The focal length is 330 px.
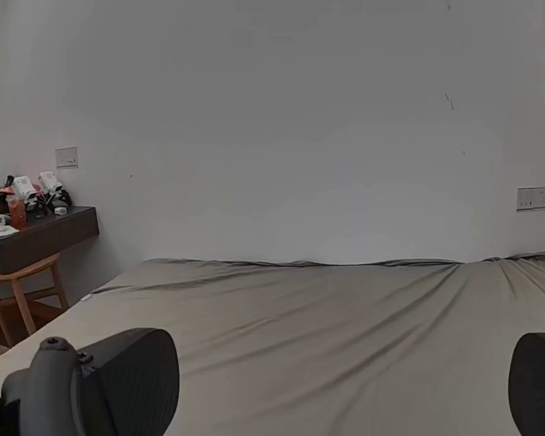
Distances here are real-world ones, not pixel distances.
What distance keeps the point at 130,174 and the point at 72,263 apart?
69.4 centimetres

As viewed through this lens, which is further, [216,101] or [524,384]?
[216,101]

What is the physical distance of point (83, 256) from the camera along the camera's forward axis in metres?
1.628

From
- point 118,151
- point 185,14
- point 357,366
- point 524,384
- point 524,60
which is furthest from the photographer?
point 118,151

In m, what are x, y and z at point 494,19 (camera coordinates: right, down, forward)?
(0.836, -0.777, 0.920)

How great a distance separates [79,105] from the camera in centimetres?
141.7

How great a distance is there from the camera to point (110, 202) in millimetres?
1494

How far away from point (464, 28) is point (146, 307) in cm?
152.3

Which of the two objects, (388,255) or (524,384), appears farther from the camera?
(388,255)

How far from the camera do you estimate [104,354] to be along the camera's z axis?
0.255 ft

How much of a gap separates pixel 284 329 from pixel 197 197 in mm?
717

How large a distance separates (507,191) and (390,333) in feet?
2.616

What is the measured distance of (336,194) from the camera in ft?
4.077

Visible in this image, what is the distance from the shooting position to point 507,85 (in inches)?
38.48

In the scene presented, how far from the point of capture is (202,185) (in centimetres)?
136.0

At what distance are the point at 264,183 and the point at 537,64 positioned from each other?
4.035 feet

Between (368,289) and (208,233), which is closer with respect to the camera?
(368,289)

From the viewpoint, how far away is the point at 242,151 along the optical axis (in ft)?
4.216

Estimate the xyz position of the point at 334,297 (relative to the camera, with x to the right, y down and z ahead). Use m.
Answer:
(0.192, 0.258, 1.029)

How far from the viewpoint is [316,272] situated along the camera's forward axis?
124.3 cm

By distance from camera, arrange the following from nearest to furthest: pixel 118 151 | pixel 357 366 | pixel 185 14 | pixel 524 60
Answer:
1. pixel 357 366
2. pixel 524 60
3. pixel 185 14
4. pixel 118 151

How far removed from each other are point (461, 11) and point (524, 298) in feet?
3.575

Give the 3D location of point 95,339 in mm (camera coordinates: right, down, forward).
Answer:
(-515, 347, 840)
